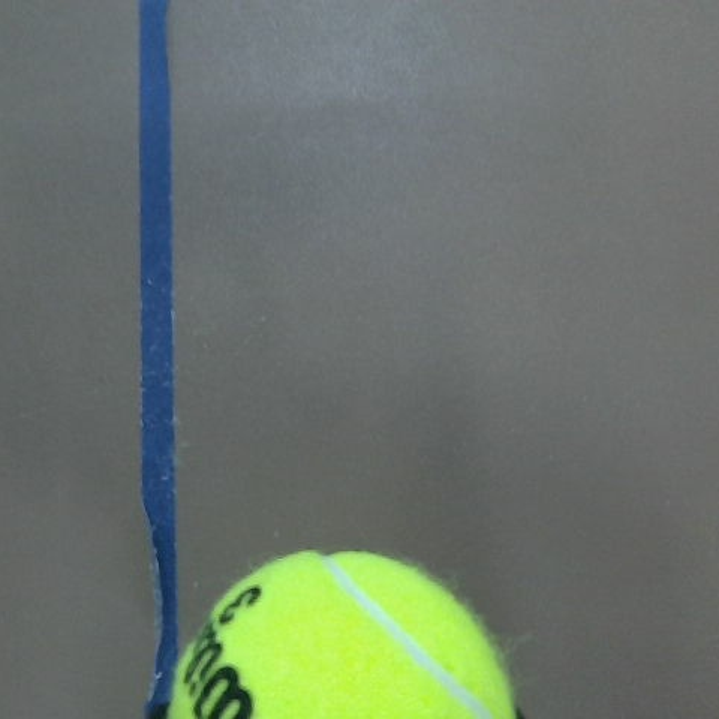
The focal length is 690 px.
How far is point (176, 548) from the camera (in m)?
0.207
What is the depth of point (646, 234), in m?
0.221
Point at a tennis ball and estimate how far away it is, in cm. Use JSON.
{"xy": [349, 635], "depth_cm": 8.5}
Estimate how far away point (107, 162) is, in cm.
22.3
